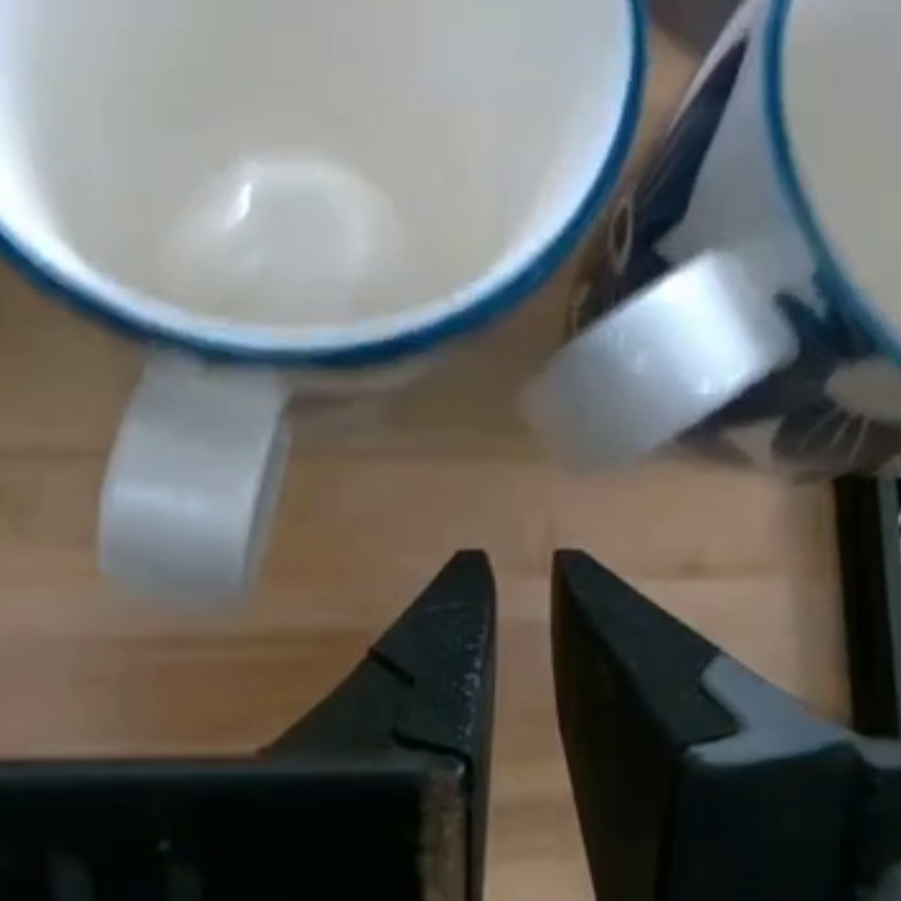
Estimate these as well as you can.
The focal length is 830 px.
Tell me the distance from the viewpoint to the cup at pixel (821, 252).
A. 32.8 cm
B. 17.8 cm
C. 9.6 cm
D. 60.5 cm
C

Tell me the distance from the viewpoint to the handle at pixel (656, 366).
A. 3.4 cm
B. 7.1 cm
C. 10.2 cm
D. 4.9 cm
C

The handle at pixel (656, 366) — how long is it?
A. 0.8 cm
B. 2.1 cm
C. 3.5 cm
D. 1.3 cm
C

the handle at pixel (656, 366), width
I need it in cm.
1.8 cm.

